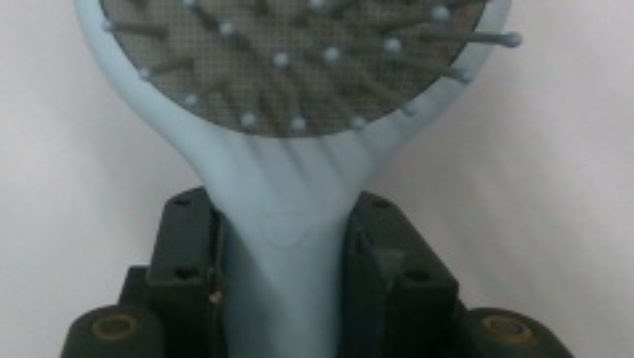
From the camera's viewpoint, the farther of the light-blue hairbrush seen at (293, 49) and the spot at (513, 242) is the spot at (513, 242).
Of the pair the spot at (27, 253) and the spot at (502, 327), the one farther out is the spot at (27, 253).
The spot at (248, 285) appears at a camera distance of 8.5cm.
The estimated distance from the spot at (340, 46) to the light-blue hairbrush seen at (293, 49) is 0.7cm.
The spot at (340, 46) sits 8.3cm from the camera.
